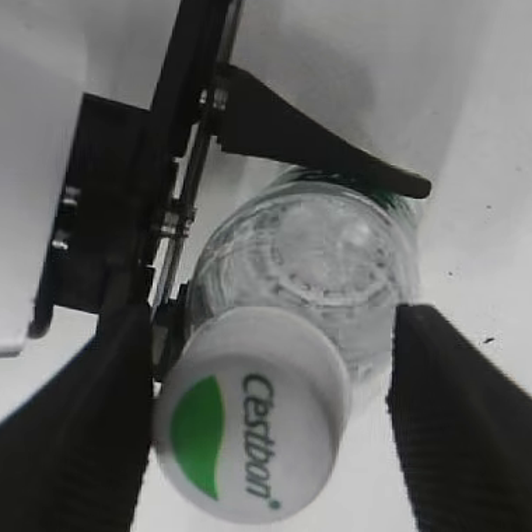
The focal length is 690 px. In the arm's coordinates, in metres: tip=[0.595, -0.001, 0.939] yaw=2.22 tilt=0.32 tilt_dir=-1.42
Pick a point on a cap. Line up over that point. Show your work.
Cap: at (266, 441)
Where the gripper would land: (275, 357)
Gap right in the image ≈ 0.003 m
Gap up in the image ≈ -0.004 m
Image right, in the arm's axes = (cos(yaw), sin(yaw)) = (cos(2.22), sin(2.22)) = (-0.605, 0.797)
Image up, in the arm's axes = (-sin(yaw), cos(yaw)) = (-0.797, -0.605)
Move = gap right × image right + gap up × image up = 0.003 × (-0.605, 0.797) + (-0.004) × (-0.797, -0.605) = (0.001, 0.005) m
New position = tip + move = (0.595, -0.001) + (0.001, 0.005) = (0.596, 0.004) m
Length of the move = √(0.001² + 0.005²) = 0.005 m
Lined up before the move (within 0.02 m)? 0.005 < 0.02, so yes
